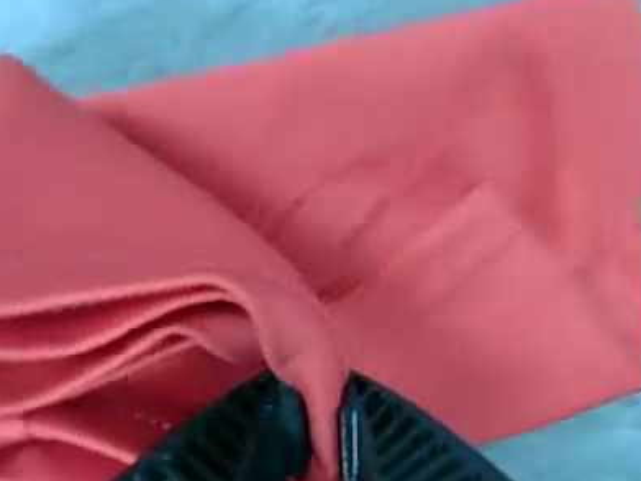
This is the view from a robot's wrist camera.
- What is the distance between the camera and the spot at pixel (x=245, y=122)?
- 19.2 centimeters.
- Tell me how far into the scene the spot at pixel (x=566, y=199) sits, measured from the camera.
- 20.3 centimeters.
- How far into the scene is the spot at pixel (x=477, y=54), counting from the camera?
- 19.6 centimeters.
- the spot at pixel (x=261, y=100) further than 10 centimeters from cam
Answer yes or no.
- Yes.
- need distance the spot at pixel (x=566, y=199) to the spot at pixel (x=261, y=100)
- 8.6 centimeters.
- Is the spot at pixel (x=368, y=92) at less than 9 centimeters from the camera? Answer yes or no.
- No.
